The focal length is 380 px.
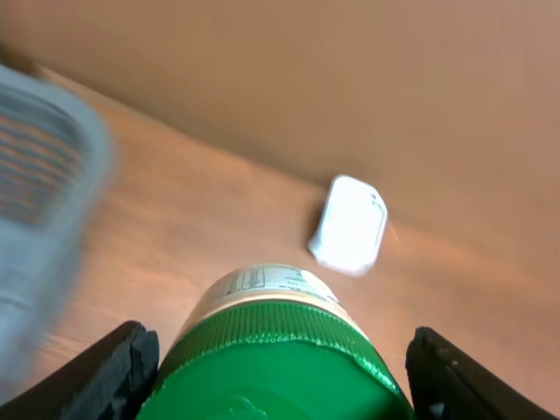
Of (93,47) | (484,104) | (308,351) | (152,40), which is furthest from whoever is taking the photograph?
(93,47)

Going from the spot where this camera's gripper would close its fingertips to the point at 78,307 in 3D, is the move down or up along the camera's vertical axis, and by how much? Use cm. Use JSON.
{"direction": "down", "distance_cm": 9.5}

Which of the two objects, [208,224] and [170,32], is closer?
[170,32]

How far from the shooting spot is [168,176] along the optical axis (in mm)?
638

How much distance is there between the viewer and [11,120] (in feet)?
1.09

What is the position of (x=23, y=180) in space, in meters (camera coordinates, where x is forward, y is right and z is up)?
(0.401, -0.274, 0.032)

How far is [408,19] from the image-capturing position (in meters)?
0.45

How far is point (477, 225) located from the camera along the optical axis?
2.420 feet

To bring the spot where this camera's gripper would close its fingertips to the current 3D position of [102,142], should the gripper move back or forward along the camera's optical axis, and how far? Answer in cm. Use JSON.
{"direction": "forward", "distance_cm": 21.1}

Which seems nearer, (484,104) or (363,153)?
(484,104)

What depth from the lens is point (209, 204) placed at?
639 mm

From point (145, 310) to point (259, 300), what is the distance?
469mm

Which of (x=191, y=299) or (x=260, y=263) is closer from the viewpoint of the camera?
(x=191, y=299)

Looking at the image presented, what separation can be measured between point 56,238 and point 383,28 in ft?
1.41

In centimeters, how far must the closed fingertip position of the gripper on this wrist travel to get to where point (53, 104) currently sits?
30.8

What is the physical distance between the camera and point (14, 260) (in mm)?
472

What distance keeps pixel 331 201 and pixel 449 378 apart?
0.56 metres

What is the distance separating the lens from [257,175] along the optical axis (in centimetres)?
70.3

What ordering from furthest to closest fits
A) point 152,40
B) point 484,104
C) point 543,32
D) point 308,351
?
1. point 152,40
2. point 484,104
3. point 543,32
4. point 308,351

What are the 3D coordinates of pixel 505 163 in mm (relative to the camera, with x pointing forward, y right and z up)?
(599, 358, 73)

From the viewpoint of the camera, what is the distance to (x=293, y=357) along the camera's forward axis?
3.37 inches

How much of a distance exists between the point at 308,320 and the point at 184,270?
50.0cm

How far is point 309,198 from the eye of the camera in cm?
71.7

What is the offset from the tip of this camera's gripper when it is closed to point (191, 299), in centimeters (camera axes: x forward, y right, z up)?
(45.7, -12.7, -9.6)

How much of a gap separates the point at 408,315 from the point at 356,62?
43.0cm

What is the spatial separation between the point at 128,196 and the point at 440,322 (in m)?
0.58

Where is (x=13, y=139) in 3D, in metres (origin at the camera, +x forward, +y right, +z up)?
(0.351, -0.251, 0.066)
